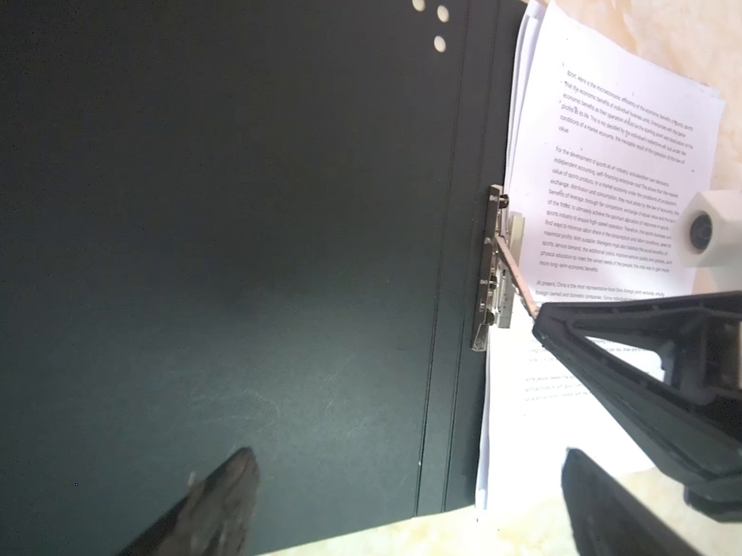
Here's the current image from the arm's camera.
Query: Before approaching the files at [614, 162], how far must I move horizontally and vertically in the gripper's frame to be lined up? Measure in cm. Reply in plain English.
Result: To center the files at [614, 162] on the tool axis, the gripper moves 15.5 cm right and 5.8 cm up.
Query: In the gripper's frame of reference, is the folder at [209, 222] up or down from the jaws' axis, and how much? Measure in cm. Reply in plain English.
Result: For the arm to point straight at the folder at [209, 222], its up/down shift in the gripper frame is 4.7 cm up.
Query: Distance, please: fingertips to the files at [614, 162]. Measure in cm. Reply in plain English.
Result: The distance separating the files at [614, 162] from the fingertips is 24.6 cm.
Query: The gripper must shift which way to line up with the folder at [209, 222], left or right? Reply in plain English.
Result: In the photo, the folder at [209, 222] is found to the left of the gripper.
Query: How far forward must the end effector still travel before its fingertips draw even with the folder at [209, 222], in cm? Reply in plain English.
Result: To be level with the folder at [209, 222], the gripper must still advance 8.0 cm.
